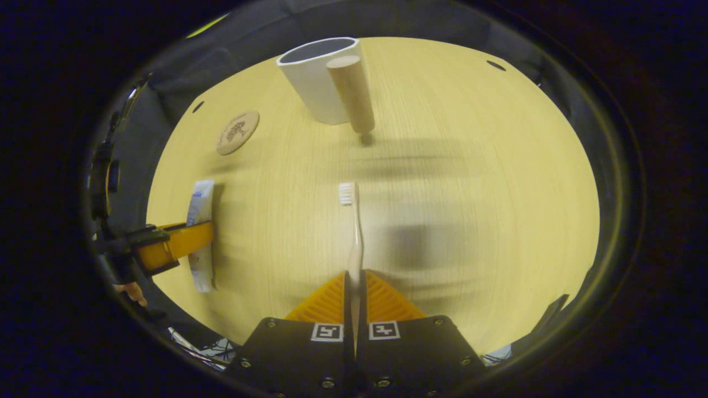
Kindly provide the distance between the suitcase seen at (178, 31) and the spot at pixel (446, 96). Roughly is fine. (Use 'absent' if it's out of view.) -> absent
Looking from the camera, how much further away is the coaster seen at (237, 132) than the spot at pixel (423, 199)? Roughly is fine. (Use 'absent' if it's out of view.) -> 3 inches
At which pixel can you see a toothbrush, and how far away, in inches? (Use 'absent' if it's out of view.) -> (356, 257), 5 inches
Need depth of the spot at pixel (315, 266) from the camera. Roughly is fine. -> 6 inches
Find the distance between the spot at pixel (466, 207) and the camera. Roughly is fine. -> 5 inches
depth check: the cup vs the spot at pixel (256, 263), which is farther
(Use 'absent' if it's out of view.) -> the spot at pixel (256, 263)
